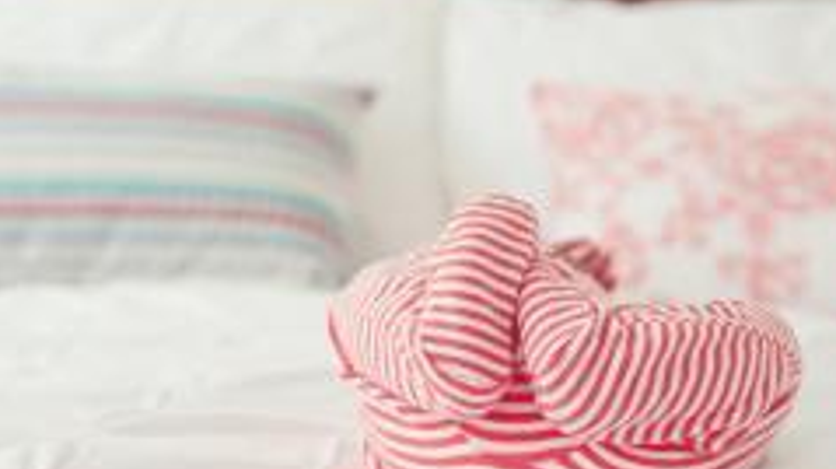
Input: Camera distance of the pink floral pillow seen at (799, 197) in centimetres? Round it. Spell it out.
Output: One hundred thirty-four centimetres
Input: Camera distance of the striped pillow seen at (92, 176) in centimetres? Round it. Spell it out.
Output: One hundred thirty-three centimetres
Input: Camera distance of the white pillow seen at (138, 43) in centimetres? Round it. Spell it out.
Output: One hundred fifty-five centimetres
